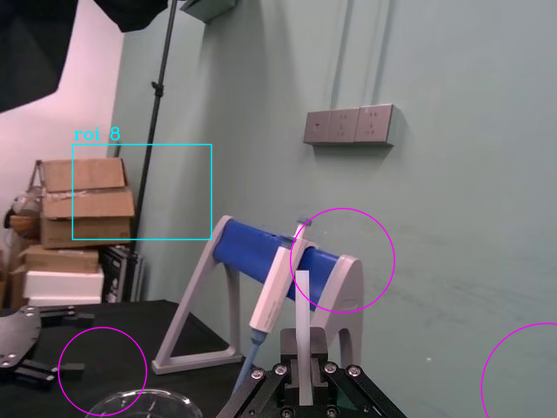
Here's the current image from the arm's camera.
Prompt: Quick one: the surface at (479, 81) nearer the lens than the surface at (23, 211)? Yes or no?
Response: yes

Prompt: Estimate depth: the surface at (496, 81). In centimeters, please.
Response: approximately 64 centimeters

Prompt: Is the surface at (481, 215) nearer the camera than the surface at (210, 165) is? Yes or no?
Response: yes

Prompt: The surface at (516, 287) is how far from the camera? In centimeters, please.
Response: approximately 59 centimeters

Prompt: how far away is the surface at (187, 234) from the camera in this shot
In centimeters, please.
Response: approximately 146 centimeters

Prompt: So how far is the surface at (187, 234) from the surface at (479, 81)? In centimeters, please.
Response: approximately 118 centimeters

